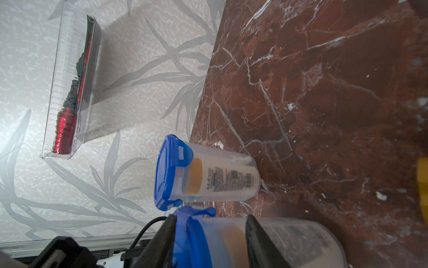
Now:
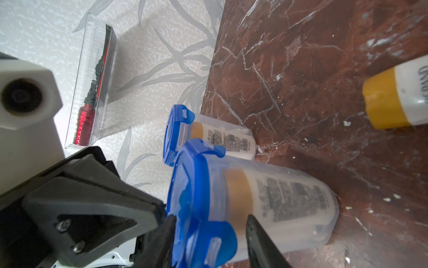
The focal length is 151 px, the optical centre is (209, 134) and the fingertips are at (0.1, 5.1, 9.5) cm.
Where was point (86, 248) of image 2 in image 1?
out of view
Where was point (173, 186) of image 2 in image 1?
out of view
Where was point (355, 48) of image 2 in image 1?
[399, 102]
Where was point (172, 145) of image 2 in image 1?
[165, 193]
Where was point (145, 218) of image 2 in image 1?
out of view
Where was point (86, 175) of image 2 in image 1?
out of view
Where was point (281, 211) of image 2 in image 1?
out of view
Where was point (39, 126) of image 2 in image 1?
out of view
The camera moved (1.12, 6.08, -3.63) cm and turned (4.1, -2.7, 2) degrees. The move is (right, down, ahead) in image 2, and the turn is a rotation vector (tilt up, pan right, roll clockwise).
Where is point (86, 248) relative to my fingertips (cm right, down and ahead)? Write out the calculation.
Same point in image 1: out of view, so can't triangulate
Depth ≈ 11.2 cm
Right of the camera ≈ -9.1 cm
Down from the camera ≈ 7.9 cm
From the fingertips = (right, down, depth) - fingertips = (-9.1, 7.9, 11.2) - (0.1, 5.1, 9.5) = (-9.2, 2.8, 1.7) cm
If I closed now, would that point be between the fingertips? no
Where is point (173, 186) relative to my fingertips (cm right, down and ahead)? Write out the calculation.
Same point in image 1: out of view, so can't triangulate
Depth ≈ 13.2 cm
Right of the camera ≈ -3.1 cm
Down from the camera ≈ 4.2 cm
From the fingertips = (right, down, depth) - fingertips = (-3.1, 4.2, 13.2) - (0.1, 5.1, 9.5) = (-3.2, -0.9, 3.7) cm
If I closed now, would that point be between the fingertips? no
